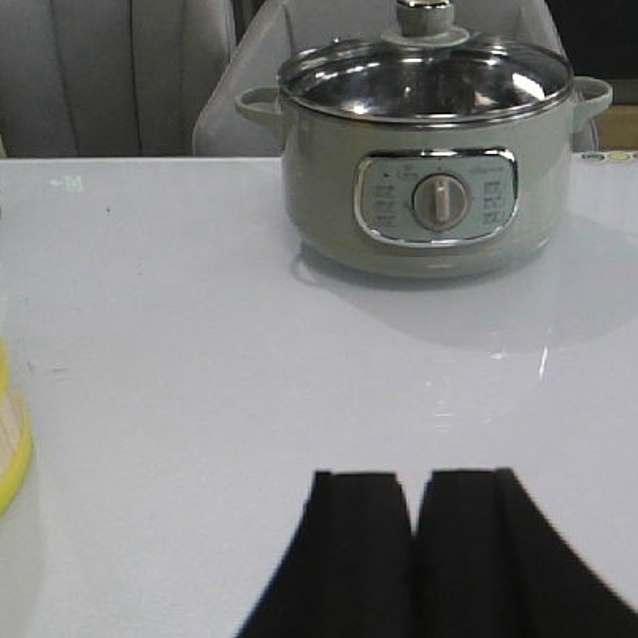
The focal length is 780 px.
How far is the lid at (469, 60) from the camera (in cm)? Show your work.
True size ≈ 23.1 cm
Edge pixels: (289, 60), (567, 60)
Size in pixels = 567 - 289 = 278 px
Depth = focal length × true size / size in pixels = 780 × 23.1 / 278 = 64.8 cm
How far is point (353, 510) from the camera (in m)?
0.105
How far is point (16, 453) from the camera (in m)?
0.445
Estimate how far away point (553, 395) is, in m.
0.507
